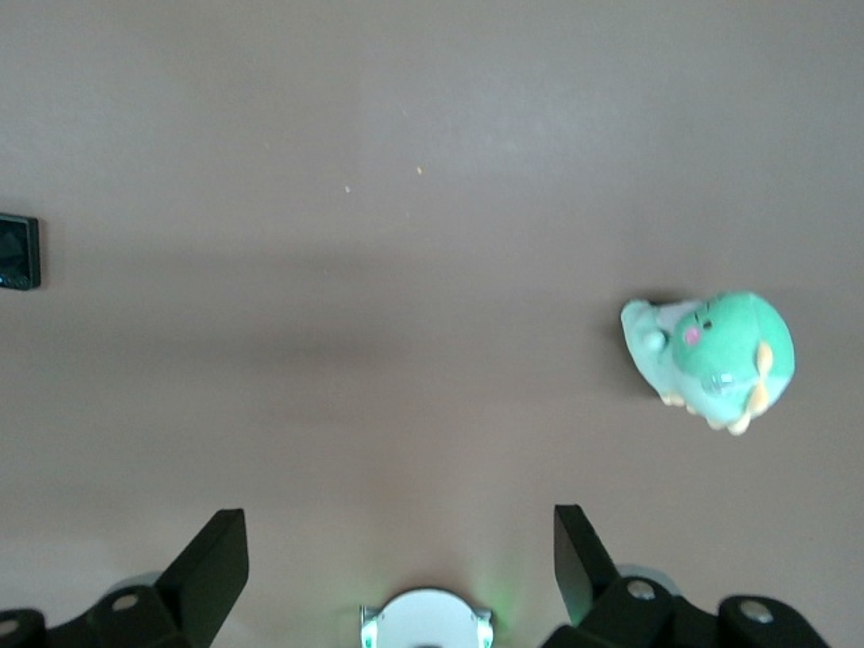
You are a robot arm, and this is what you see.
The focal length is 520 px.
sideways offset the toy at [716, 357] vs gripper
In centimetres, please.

Right 26.6 centimetres

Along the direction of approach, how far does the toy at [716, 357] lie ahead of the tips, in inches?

11.9 inches

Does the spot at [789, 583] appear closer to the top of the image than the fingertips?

No

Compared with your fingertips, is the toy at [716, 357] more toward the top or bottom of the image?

Top

